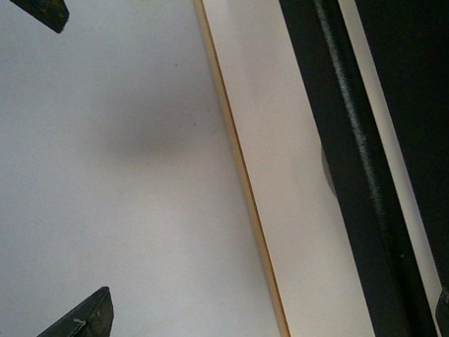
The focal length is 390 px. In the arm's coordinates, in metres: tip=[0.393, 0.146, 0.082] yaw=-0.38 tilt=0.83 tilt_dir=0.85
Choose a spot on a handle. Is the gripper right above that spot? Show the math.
Handle: pixel (352, 218)
Spot straight below the gripper: (168, 303)
Error right in the image ≈ 0.011 m
Error up in the image ≈ 0.017 m
Image right, in the arm's axes = (cos(yaw), sin(yaw)) = (cos(-0.38), sin(-0.38)) = (0.929, -0.371)
Image up, in the arm's axes = (-sin(yaw), cos(yaw)) = (0.371, 0.929)
Move = error right × image right + error up × image up = 0.011 × (0.929, -0.371) + 0.017 × (0.371, 0.929) = (0.017, 0.012) m
New position = tip + move = (0.393, 0.146) + (0.017, 0.012) = (0.410, 0.158) m
Distance to move = √(0.017² + 0.012²) = 0.021 m
Lined up (within 0.02 m)? 0.021 ≥ 0.02, so no
